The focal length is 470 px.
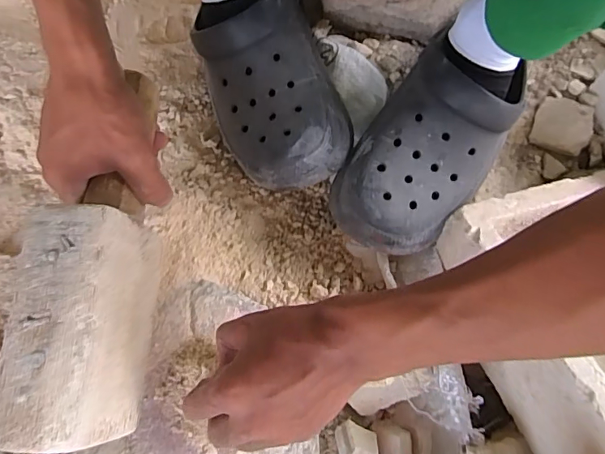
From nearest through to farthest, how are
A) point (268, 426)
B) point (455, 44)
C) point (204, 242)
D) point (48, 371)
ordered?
point (48, 371) → point (268, 426) → point (455, 44) → point (204, 242)

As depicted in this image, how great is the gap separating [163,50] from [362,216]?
0.270 m

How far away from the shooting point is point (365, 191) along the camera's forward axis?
0.382 meters

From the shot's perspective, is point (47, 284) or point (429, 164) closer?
point (47, 284)

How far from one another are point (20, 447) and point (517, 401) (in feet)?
1.108

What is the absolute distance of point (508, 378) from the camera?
0.379 m

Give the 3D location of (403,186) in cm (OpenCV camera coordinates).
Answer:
(8.5, -3.5, 39.1)

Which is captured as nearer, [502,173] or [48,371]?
[48,371]

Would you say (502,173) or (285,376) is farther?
(502,173)

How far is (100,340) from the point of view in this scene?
28.2 centimetres

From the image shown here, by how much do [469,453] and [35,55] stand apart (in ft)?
1.693

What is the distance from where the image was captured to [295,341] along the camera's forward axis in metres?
0.297

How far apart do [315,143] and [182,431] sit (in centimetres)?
24.8

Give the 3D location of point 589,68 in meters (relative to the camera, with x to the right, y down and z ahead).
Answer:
(0.308, -0.170, 0.485)

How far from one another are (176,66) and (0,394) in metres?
0.328

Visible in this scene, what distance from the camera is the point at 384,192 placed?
385mm

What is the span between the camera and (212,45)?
1.368 feet

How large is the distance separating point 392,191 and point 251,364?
0.181 meters

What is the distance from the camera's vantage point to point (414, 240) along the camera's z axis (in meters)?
0.400

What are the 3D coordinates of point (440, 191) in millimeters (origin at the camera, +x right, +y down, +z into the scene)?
(120, -31, 401)

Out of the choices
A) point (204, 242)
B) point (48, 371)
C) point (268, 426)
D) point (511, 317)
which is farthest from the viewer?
point (204, 242)

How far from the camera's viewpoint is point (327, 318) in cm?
29.9

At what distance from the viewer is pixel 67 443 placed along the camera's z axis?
0.857 feet
